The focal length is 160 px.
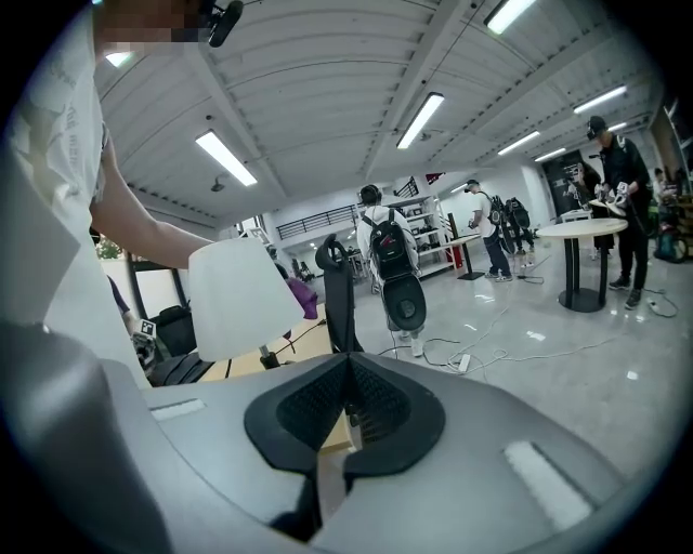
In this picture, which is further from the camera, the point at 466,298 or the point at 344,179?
the point at 344,179

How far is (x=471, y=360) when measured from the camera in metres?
1.004

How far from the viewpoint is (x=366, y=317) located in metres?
2.577

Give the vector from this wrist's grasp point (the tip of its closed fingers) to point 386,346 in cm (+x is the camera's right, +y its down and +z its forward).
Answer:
(40.6, 75.4, 155.3)

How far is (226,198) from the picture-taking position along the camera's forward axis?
2.740 metres

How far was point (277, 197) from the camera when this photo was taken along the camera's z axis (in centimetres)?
348.9

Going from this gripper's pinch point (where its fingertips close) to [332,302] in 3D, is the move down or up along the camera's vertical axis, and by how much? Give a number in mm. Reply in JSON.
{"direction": "down", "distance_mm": 99}

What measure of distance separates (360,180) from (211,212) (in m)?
3.555

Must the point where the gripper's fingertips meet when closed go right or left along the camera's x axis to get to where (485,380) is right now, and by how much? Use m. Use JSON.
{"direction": "right", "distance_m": 0.921}

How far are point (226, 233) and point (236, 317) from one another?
5008mm

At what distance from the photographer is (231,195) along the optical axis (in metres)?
2.699

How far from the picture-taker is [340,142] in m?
2.324

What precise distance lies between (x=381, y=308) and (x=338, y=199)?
10.440ft

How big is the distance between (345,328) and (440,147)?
4466mm

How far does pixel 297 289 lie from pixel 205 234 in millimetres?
4150

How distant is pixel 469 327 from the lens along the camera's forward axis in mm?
1401

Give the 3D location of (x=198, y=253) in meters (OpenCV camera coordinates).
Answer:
(-0.237, -0.029, 0.204)

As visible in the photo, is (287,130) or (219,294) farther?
(287,130)

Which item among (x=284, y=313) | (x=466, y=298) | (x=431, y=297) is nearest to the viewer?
(x=284, y=313)

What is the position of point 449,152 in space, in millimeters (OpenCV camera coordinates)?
(2329, -2781, 2926)

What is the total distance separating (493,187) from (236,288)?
5.693 meters

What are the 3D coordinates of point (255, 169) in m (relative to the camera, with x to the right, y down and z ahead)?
(-1.559, -1.709, 2.239)

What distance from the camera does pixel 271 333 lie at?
21.6cm

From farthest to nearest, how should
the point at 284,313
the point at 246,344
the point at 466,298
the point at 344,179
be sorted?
the point at 344,179 > the point at 466,298 > the point at 284,313 > the point at 246,344

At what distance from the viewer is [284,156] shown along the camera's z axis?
7.324 ft

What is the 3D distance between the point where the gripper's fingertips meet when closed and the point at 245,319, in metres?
0.171

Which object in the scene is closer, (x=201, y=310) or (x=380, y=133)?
(x=201, y=310)
